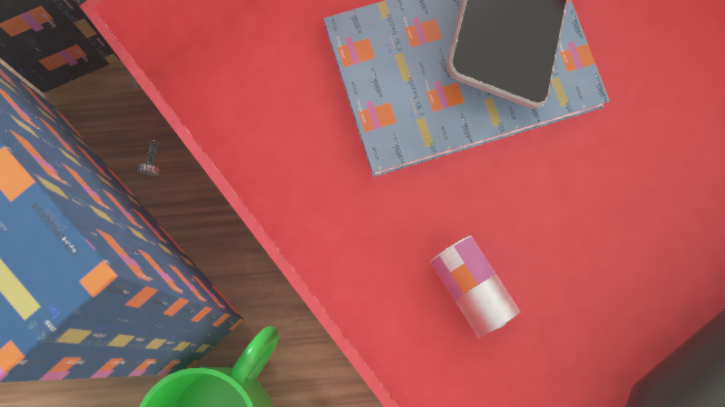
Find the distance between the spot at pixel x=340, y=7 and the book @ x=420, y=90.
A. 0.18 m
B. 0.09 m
B.
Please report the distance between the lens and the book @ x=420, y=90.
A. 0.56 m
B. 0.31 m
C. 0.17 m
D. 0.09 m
A.
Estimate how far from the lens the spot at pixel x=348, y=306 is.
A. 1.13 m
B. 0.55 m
B.
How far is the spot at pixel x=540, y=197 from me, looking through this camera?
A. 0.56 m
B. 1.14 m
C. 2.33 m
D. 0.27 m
A.
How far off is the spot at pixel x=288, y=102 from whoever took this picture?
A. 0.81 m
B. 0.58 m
B.
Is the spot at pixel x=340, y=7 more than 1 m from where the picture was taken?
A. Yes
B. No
B.
